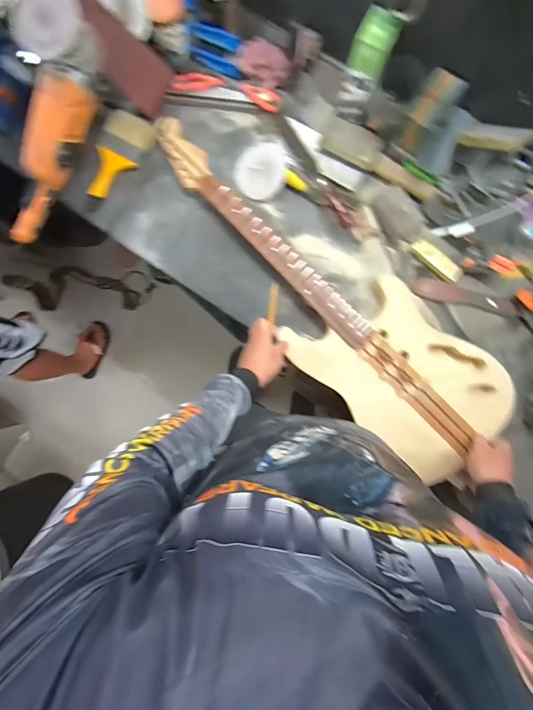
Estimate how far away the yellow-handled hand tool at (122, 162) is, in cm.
71.9
